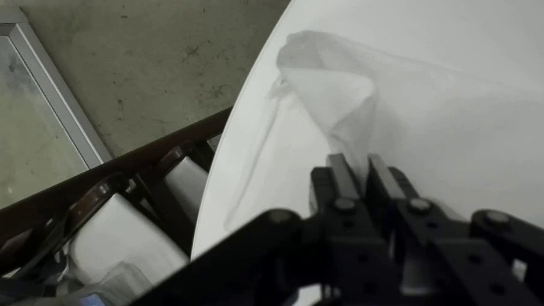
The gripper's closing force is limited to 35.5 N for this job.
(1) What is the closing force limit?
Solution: The closing force is limited to 35.5 N.
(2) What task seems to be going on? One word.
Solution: Folding
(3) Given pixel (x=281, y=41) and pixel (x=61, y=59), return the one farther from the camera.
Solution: pixel (x=61, y=59)
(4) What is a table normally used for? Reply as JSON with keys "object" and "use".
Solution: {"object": "table", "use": "holding things on a flat surface"}
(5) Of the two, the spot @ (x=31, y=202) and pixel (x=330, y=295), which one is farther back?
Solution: the spot @ (x=31, y=202)
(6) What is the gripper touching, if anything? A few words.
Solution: A thin white cloth
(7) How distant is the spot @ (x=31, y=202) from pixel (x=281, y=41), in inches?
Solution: about 18.0 inches
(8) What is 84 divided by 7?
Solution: 84 divided by 7 is 12.
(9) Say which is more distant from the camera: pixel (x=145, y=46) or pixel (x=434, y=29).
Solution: pixel (x=145, y=46)
